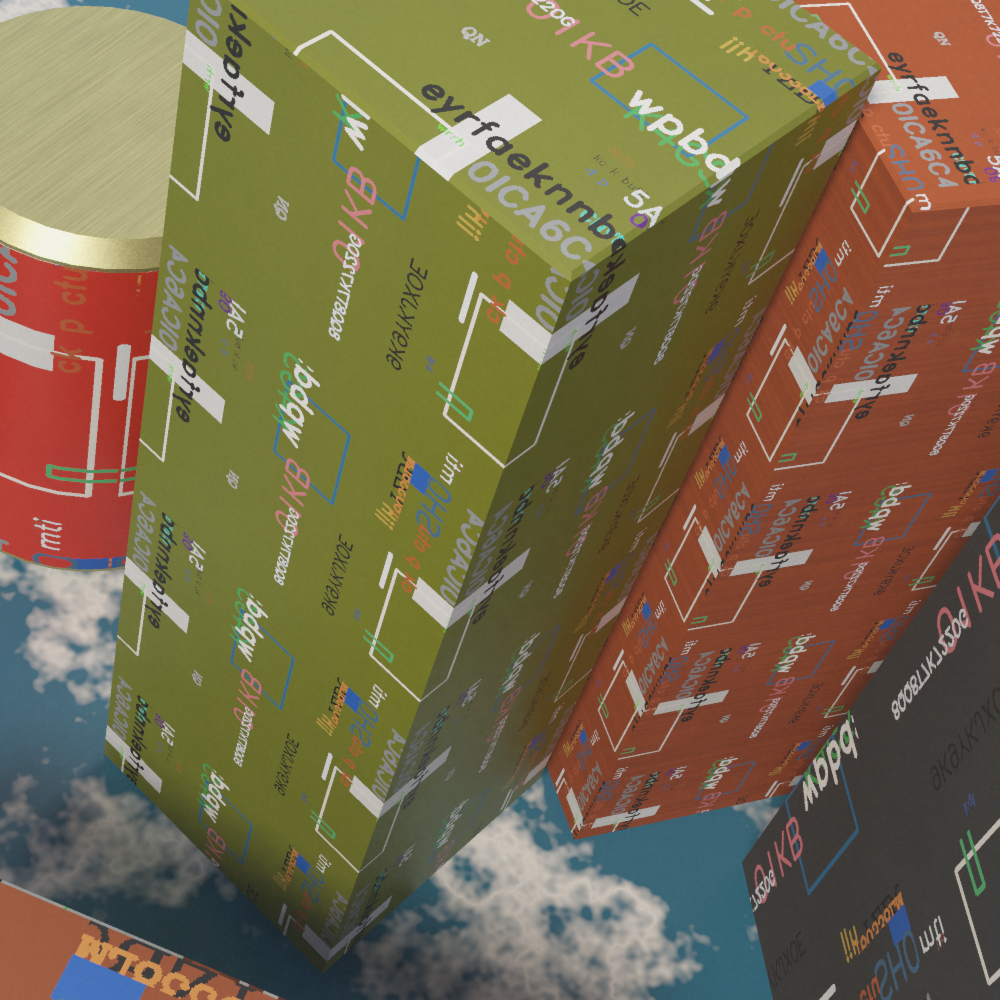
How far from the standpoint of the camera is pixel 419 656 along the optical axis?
1.020ft

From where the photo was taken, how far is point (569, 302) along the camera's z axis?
244 millimetres

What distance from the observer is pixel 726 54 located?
0.27 m

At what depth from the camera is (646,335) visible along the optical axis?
0.28 meters

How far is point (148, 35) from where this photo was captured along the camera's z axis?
1.319 ft

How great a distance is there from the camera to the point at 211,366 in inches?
12.13

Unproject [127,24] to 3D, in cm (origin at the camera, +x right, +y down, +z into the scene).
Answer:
(-7.7, -9.8, 40.3)

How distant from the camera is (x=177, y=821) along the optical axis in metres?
0.42

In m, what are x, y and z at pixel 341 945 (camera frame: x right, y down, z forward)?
(-0.033, 0.092, 0.401)

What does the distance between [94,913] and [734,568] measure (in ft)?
0.51

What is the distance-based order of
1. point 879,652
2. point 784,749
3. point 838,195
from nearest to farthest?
point 838,195, point 879,652, point 784,749

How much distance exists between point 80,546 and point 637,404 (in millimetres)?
183

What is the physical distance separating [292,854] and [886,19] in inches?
7.63

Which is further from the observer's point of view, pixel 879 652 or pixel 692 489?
pixel 879 652

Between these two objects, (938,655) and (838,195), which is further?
(938,655)

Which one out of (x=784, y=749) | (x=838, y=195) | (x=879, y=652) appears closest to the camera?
(x=838, y=195)

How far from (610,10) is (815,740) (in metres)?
0.21

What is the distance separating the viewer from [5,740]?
0.42 m

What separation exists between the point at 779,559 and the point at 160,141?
5.76 inches

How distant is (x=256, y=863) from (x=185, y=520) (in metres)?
0.09

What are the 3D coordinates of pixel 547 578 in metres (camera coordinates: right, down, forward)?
(0.008, 0.013, 0.328)

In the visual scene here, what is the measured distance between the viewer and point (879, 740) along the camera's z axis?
37.6 cm
